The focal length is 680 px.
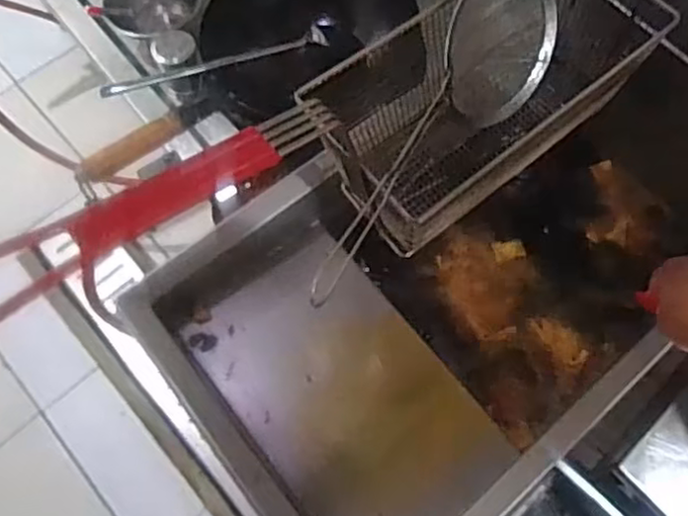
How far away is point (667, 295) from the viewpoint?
52.0 centimetres

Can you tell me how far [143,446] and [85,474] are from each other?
0.457 feet

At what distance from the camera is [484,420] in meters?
0.741

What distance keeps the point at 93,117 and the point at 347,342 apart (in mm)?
1660

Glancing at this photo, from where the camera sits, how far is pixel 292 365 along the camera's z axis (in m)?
0.777

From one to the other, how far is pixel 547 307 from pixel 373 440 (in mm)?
287

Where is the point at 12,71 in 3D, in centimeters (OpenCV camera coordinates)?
(-93.0, -53.7, 201.4)

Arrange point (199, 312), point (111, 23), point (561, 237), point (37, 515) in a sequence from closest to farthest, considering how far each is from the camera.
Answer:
point (199, 312), point (561, 237), point (111, 23), point (37, 515)

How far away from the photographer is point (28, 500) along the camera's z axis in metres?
1.682

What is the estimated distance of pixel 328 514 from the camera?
707 mm

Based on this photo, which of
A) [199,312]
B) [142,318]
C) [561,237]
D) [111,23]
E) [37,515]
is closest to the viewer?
[142,318]

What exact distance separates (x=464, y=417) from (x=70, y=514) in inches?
47.87

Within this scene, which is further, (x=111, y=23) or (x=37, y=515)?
(x=37, y=515)

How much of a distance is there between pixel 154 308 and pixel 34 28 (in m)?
1.652

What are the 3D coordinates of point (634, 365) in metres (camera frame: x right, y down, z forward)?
(0.290, 0.107, 0.655)

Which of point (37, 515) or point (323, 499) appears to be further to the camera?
point (37, 515)

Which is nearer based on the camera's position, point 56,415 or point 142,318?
point 142,318

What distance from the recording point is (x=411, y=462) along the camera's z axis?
0.725 m

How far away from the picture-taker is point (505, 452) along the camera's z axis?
72.7cm

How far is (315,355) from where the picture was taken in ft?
2.555

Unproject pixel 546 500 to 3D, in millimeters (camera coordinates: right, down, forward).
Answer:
(311, 367, 1037)

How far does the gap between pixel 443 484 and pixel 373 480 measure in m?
0.072

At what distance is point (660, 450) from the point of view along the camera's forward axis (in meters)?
0.913
